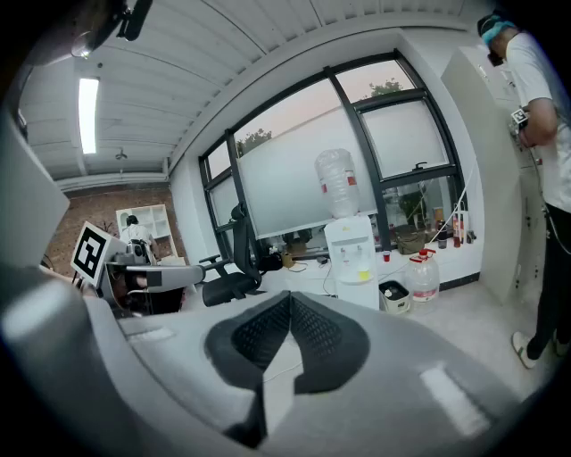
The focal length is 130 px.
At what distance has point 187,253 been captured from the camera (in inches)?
108.10

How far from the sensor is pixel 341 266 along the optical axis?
91.6 centimetres

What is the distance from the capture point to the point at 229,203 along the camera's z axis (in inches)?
86.66

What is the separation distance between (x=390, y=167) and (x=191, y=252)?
3.708 meters

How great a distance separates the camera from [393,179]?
107.3cm

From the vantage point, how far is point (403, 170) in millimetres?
1032

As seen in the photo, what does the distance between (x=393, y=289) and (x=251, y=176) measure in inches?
85.31

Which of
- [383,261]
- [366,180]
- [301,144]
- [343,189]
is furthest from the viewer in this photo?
[301,144]

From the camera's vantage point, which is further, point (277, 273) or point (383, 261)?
point (277, 273)

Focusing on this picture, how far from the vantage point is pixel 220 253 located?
8.041 ft

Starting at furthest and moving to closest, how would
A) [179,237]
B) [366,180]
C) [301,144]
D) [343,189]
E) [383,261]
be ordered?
[179,237]
[301,144]
[366,180]
[383,261]
[343,189]

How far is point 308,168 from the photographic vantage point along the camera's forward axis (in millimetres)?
1493

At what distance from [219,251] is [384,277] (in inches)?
103.00

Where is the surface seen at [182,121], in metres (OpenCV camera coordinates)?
(-1.773, -1.752, 1.580)

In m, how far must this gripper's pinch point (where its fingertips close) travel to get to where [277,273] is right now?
1.520

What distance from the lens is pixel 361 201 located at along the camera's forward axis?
4.247 feet

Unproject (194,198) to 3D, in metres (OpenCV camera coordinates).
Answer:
(-1.733, -0.508, 2.204)

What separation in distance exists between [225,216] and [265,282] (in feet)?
4.643

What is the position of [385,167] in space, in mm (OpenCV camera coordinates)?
(976, -582, 1108)

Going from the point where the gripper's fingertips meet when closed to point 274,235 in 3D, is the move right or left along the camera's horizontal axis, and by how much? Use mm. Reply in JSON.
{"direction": "left", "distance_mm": 182}

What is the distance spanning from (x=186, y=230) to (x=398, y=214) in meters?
3.662

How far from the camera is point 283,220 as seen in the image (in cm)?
177.8

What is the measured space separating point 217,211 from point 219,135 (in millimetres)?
1391

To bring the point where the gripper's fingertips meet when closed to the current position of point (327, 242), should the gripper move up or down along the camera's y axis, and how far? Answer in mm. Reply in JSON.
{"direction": "down", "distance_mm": 61}

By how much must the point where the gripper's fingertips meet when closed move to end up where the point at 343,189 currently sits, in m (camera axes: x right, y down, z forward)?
(0.366, -0.288, 0.719)

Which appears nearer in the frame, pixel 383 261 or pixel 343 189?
pixel 343 189

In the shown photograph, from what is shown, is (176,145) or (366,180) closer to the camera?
(366,180)
